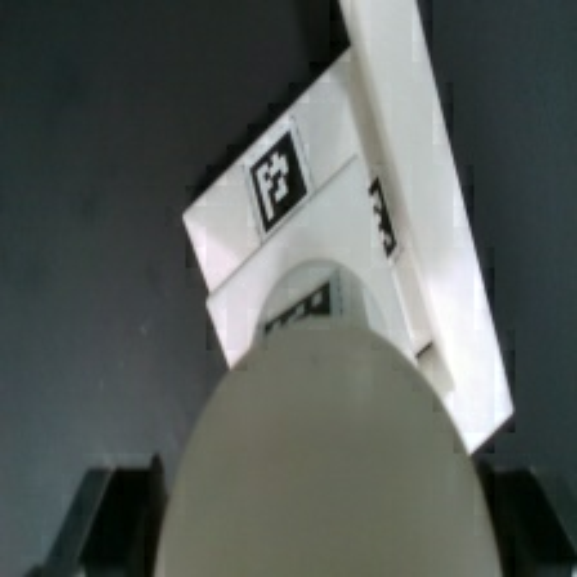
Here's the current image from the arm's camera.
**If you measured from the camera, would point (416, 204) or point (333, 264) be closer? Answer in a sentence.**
Weighing point (416, 204) against point (333, 264) for camera distance, the nearer is point (333, 264).

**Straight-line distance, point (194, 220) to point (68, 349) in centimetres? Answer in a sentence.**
The Euclidean distance from point (194, 220) to point (68, 349) measures 7.7 cm.

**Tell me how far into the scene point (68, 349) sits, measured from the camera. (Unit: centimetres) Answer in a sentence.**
The camera sees point (68, 349) at a depth of 20.0 cm.

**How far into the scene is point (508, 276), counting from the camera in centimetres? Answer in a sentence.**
Looking through the camera, point (508, 276) is about 19.9 cm away.

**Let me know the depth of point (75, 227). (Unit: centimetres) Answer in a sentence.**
Point (75, 227) appears at a camera distance of 19.1 cm.

